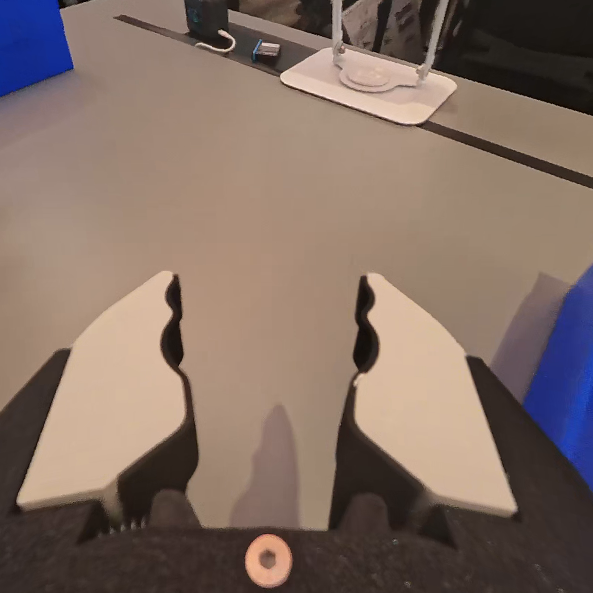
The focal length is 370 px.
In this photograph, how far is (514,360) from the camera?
0.294 meters

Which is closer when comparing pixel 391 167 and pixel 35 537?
pixel 35 537

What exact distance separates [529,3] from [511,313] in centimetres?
111.1

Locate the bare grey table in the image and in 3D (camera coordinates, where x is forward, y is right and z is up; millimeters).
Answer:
[212,184], at (402, -92, 120)

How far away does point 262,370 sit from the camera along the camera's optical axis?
10.73 inches

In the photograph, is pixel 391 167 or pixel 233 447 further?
pixel 391 167

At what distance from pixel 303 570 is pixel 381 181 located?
41.9 centimetres

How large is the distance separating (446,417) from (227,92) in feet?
1.875

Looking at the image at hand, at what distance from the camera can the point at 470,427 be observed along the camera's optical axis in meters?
0.074

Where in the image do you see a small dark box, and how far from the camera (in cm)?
(205, 12), 60.9 cm

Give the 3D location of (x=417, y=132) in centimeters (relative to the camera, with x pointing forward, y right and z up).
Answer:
(49.1, 15.1, 20.8)

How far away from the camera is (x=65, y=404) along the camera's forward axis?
0.072 m

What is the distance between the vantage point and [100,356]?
84mm

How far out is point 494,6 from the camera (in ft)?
3.471

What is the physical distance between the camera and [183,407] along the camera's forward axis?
0.073m

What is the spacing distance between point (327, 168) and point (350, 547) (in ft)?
1.392

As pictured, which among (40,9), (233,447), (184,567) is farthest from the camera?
(40,9)

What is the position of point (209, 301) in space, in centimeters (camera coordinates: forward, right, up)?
(30.8, -7.4, -0.5)

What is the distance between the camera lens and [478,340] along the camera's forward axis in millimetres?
303
